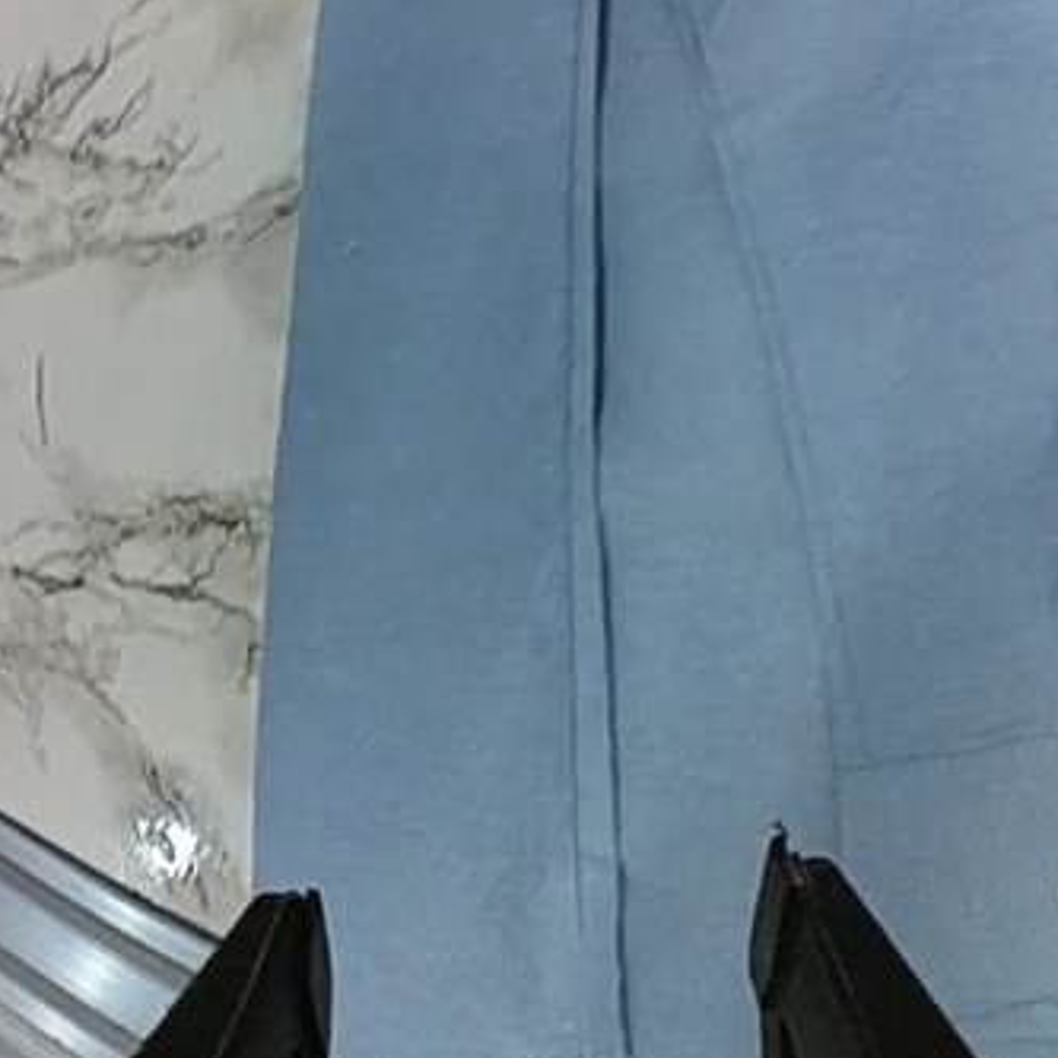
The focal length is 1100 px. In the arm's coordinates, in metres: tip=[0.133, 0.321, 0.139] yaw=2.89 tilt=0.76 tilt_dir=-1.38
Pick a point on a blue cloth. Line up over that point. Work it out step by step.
Blue cloth: pixel (856, 417)
Where the gripper would land: (747, 764)
Offset right in the image ≈ 0.025 m
Offset up in the image ≈ 0.071 m
Image right, in the arm's axes = (cos(yaw), sin(yaw)) = (cos(2.89), sin(2.89)) = (-0.969, 0.249)
Image up, in the arm's axes = (-sin(yaw), cos(yaw)) = (-0.249, -0.969)
Move = offset right × image right + offset up × image up = 0.025 × (-0.969, 0.249) + 0.071 × (-0.249, -0.969) = (-0.042, -0.063) m
Goal = tip + move = (0.133, 0.321) + (-0.042, -0.063) = (0.091, 0.258) m
Distance to move = √((-0.042)² + (-0.063)²) = 0.076 m
Lined up before moving (within 0.02 m)? 0.076 ≥ 0.02, so no
